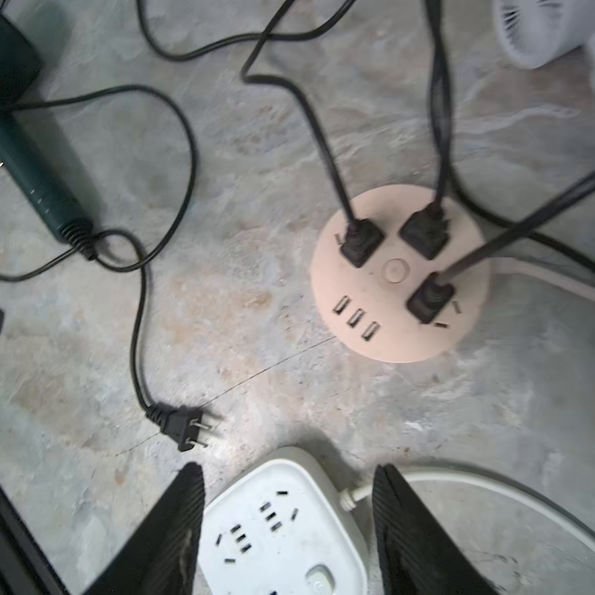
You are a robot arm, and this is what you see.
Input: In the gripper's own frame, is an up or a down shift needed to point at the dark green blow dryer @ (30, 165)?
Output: Move up.
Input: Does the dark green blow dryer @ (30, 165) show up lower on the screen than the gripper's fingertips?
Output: No.
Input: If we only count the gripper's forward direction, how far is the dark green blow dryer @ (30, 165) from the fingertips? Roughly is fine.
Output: 25 cm ahead.
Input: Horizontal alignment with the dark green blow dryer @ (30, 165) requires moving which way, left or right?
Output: That's left.
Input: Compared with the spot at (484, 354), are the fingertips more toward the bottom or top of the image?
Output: The fingertips are nearer the bottom of the image than the spot at (484, 354).
